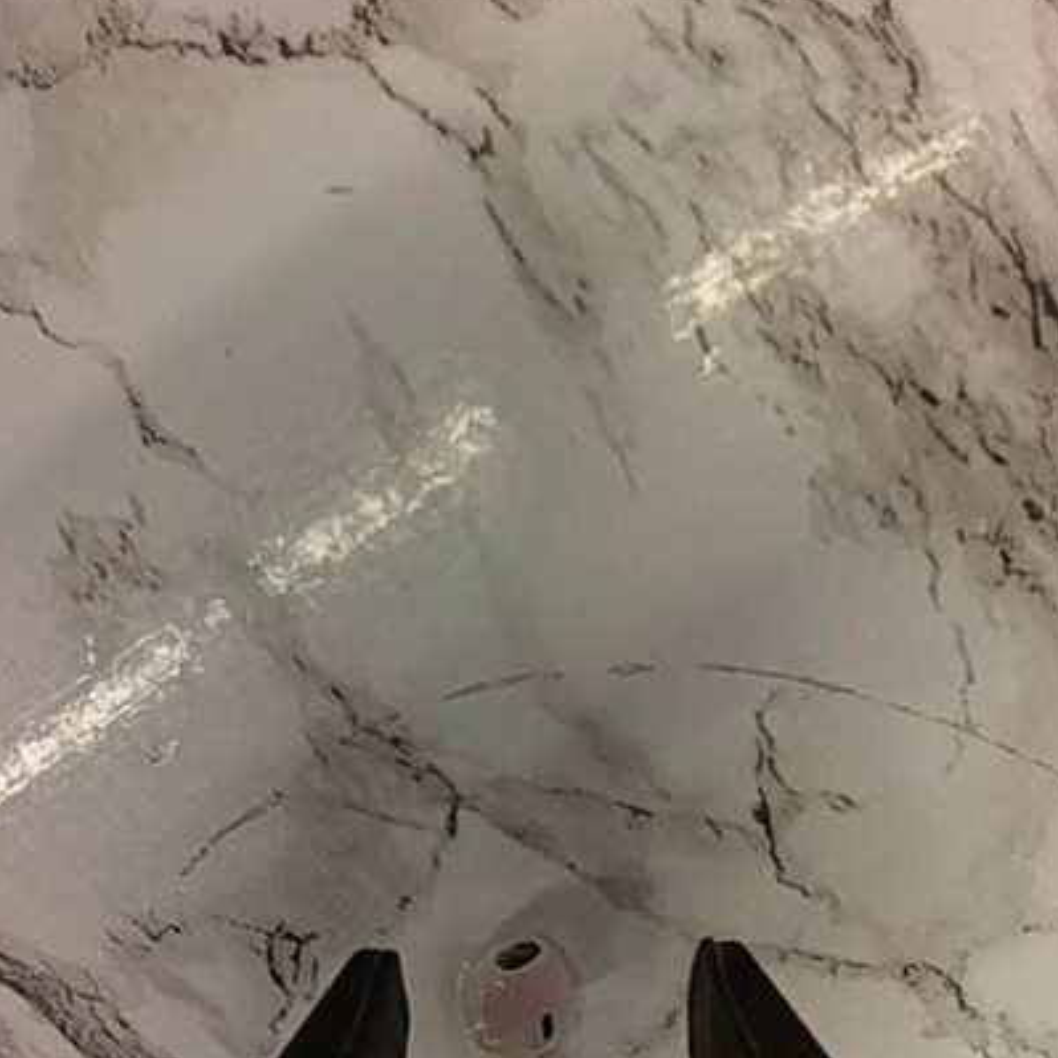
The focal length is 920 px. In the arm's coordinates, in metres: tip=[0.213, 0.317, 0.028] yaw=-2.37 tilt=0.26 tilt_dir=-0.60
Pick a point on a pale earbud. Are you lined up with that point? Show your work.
Pale earbud: pixel (515, 985)
Where the gripper would land: (558, 900)
Error right in the picture ≈ -0.006 m
Error up in the picture ≈ -0.009 m
Picture right, in the arm's axes = (cos(yaw), sin(yaw)) = (cos(-2.37), sin(-2.37)) = (-0.717, -0.697)
Picture up, in the arm's axes = (-sin(yaw), cos(yaw)) = (0.697, -0.717)
Move = error right × picture right + error up × picture up = -0.006 × (-0.717, -0.697) + (-0.009) × (0.697, -0.717) = (-0.002, 0.011) m
Goal = tip + move = (0.213, 0.317) + (-0.002, 0.011) = (0.211, 0.328) m
Length of the move = √((-0.002)² + 0.011²) = 0.011 m
Lined up (within 0.02 m)? 0.011 < 0.02, so yes
